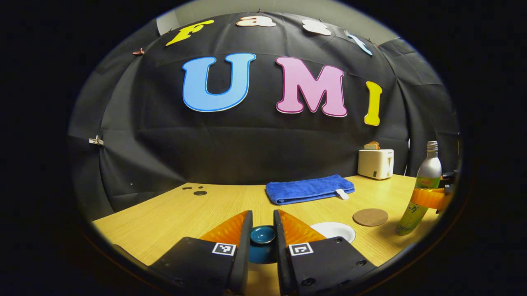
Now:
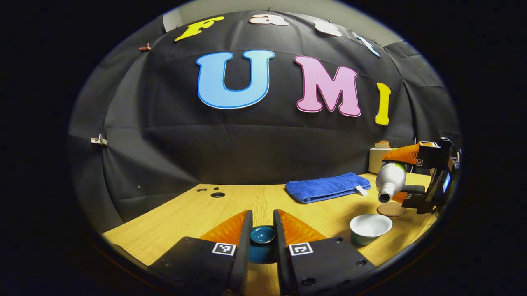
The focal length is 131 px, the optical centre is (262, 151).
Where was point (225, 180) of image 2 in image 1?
[211, 180]
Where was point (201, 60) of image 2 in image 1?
[187, 65]
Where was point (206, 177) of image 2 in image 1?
[192, 177]
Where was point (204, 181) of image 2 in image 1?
[191, 180]
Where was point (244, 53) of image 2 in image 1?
[227, 57]
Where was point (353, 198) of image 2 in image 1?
[332, 202]
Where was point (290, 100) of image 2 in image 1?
[270, 101]
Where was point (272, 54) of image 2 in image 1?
[254, 57]
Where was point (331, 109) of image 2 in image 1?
[313, 110]
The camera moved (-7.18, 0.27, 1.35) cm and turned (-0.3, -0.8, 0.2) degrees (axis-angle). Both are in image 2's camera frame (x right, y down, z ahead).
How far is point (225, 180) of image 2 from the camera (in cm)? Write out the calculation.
Match in image 1: (211, 180)
Lens distortion: too large to triangulate
Depth: about 54.7 cm
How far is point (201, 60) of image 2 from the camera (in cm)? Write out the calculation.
Match in image 1: (187, 65)
Lens distortion: too large to triangulate
Depth: about 39.0 cm
